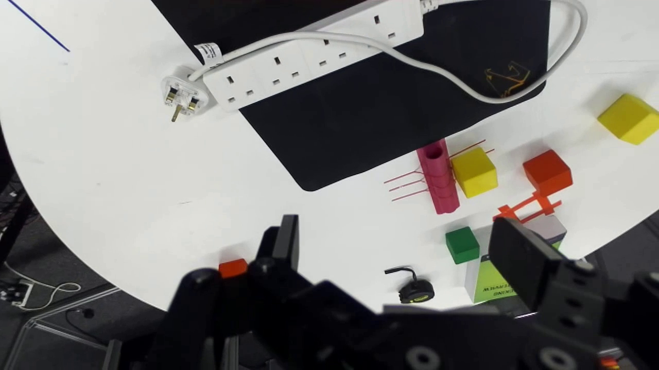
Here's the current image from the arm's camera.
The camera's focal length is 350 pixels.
With the black mat seen at (339, 129) as zero, what's the depth of the green block seen at (462, 245)?
=> 0.224 m
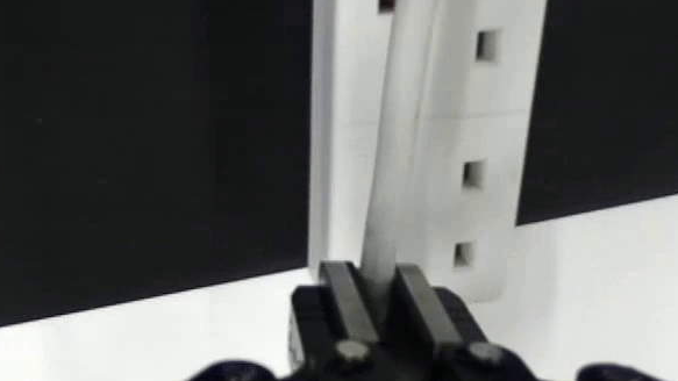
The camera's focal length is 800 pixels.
With point (158, 12) as zero, what's the depth of point (601, 263)?
=> 0.075 m
